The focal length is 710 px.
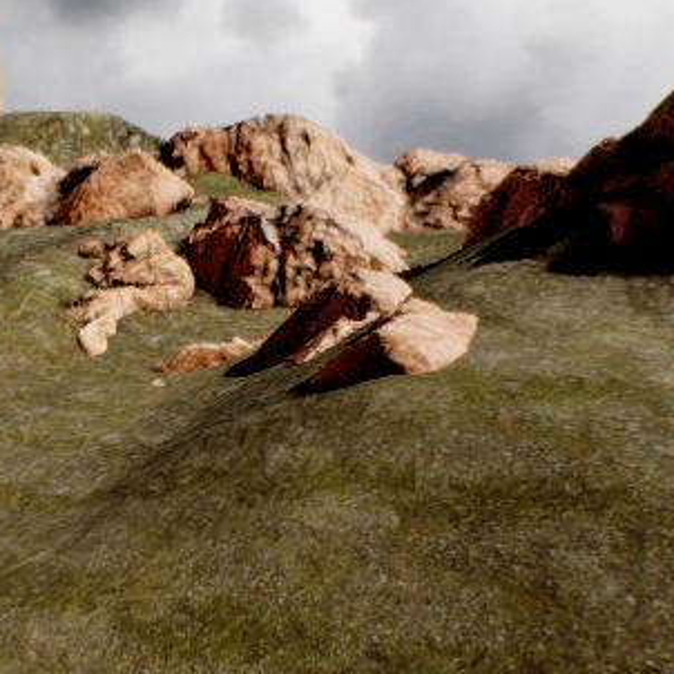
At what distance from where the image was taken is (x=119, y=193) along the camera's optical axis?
46.3 metres

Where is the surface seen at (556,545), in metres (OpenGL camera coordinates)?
(2.87, -2.85, -10.17)

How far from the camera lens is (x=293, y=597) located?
1015cm

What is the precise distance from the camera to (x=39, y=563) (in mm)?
11884

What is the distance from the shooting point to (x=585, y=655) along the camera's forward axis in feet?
27.6

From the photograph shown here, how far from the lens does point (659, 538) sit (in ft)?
32.4

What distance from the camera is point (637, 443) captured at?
1204cm

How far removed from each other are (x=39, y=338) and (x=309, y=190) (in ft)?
141

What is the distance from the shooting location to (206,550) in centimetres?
1133

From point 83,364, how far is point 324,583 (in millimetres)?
20452

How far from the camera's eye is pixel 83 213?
4566 centimetres

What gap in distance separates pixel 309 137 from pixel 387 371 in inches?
2339

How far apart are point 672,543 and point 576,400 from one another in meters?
4.05

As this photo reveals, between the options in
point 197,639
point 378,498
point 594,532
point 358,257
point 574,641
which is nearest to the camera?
point 574,641

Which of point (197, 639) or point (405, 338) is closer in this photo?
point (197, 639)

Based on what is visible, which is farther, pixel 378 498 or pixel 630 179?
pixel 630 179

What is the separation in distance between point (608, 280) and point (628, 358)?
4.36 meters

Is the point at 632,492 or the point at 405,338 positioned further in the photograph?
the point at 405,338

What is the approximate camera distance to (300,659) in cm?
907

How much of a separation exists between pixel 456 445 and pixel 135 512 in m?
6.00

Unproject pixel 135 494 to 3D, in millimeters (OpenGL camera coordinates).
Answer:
(-4075, -3167, -13700)

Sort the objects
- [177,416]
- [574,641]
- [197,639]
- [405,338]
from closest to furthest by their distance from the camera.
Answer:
1. [574,641]
2. [197,639]
3. [405,338]
4. [177,416]

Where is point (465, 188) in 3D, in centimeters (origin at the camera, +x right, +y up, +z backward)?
(1111, 1344, -7152)
